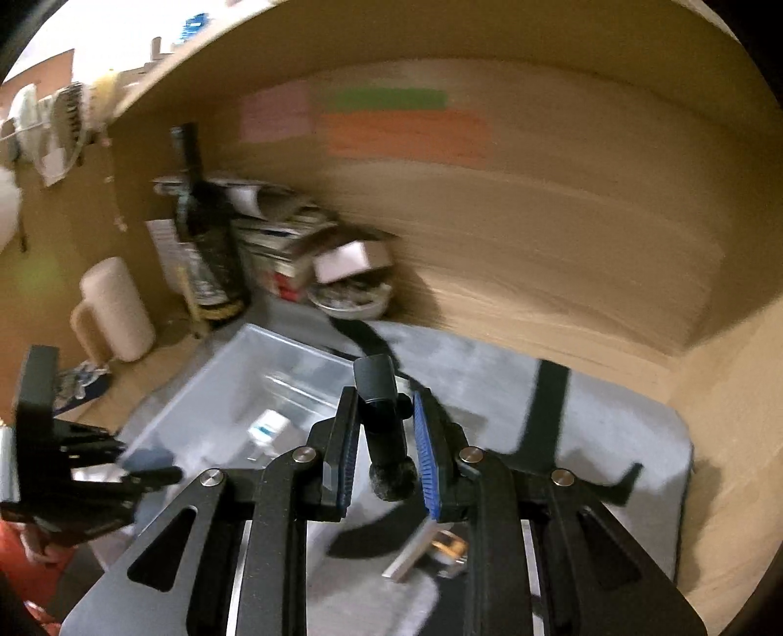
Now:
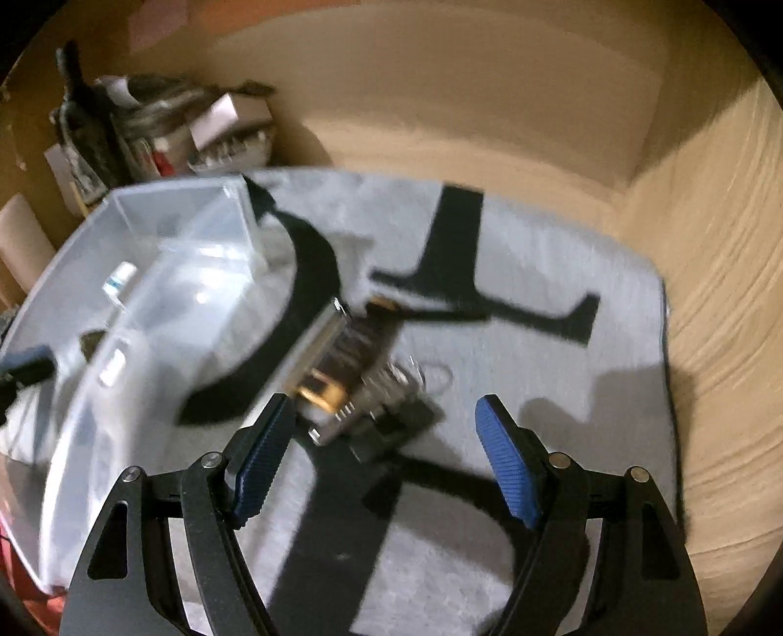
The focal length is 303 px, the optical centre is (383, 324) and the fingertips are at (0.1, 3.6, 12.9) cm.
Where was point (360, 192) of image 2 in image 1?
[472, 362]
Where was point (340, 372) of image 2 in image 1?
[463, 532]
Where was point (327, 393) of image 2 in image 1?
[453, 545]
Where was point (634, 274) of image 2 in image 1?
[673, 445]
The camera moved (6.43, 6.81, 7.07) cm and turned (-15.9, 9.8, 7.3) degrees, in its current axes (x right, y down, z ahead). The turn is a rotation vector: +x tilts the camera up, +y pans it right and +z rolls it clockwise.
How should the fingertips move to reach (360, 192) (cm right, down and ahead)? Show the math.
Match in image 1: (472, 362)
Lens distortion: too large to triangulate
Depth ≈ 27.1 cm
Right of the camera ≈ -2.2 cm
Down from the camera ≈ -12.7 cm
From the fingertips = (right, down, depth) - fingertips = (-2.2, -12.7, 27.1) - (0.1, 3.6, 12.9) = (-2.3, -16.3, 14.2) cm
If I closed now, would that point be between the fingertips? no
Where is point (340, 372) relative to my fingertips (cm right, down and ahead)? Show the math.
Match in image 1: (463, 532)
Lens distortion: too large to triangulate
Depth ≈ 15.8 cm
Right of the camera = (x - centre x) · depth / focal length = (340 - 383) · 15.8 / 303 = -2.2 cm
Down from the camera = (y - centre y) · depth / focal length = (372 - 324) · 15.8 / 303 = 2.5 cm
From the fingertips = (right, down, depth) - fingertips = (-2.2, 2.5, 15.8) - (0.1, 3.6, 12.9) = (-2.3, -1.1, 2.9) cm
If I closed now, would that point be between the fingertips? no
